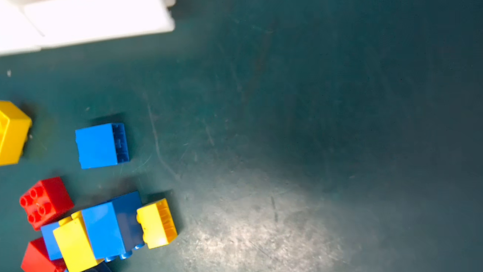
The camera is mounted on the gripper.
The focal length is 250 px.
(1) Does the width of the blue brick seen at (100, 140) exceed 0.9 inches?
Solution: yes
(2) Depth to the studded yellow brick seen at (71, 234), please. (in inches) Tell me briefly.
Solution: Approximately 8.0 inches.
